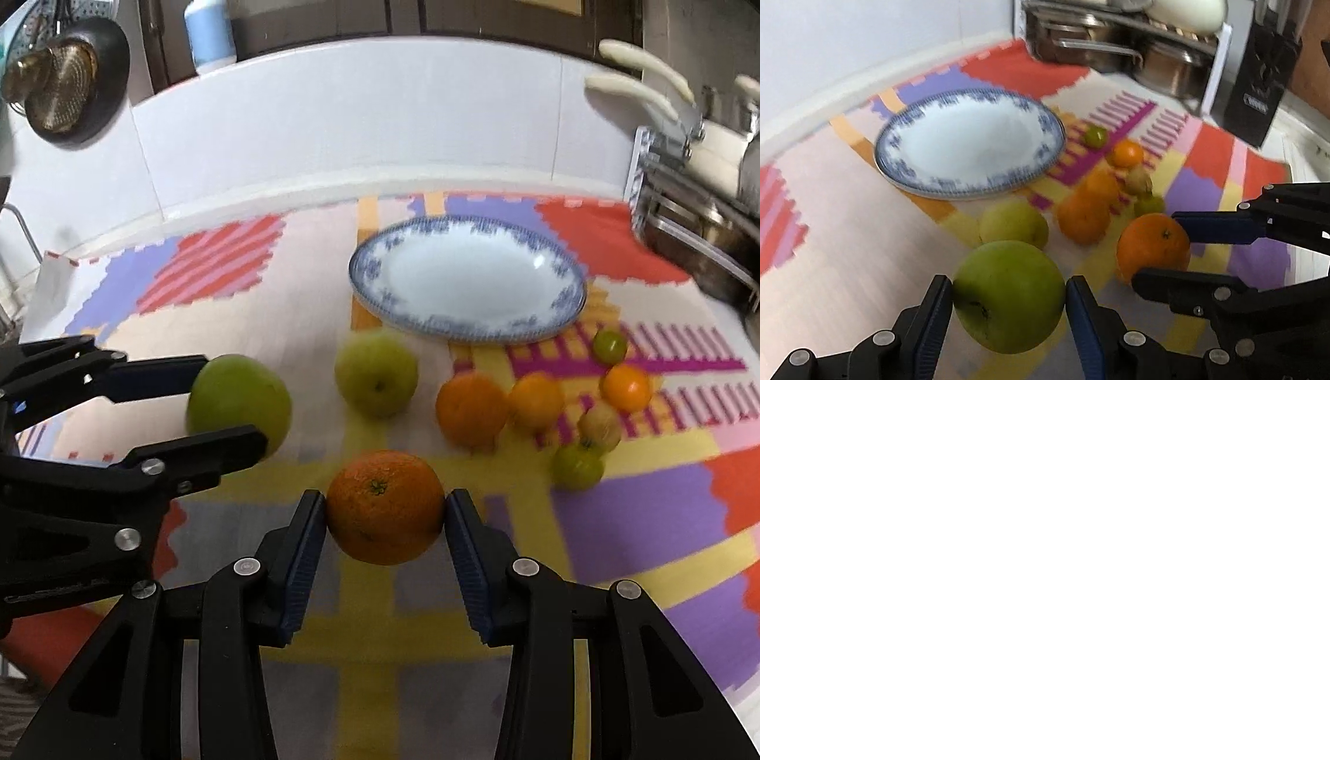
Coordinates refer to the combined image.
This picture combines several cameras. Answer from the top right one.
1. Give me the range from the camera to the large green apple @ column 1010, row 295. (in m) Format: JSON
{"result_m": 0.106}
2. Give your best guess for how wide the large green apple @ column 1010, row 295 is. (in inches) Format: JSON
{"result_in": 1.8}
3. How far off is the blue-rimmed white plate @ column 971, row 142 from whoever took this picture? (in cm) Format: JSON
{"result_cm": 33.3}
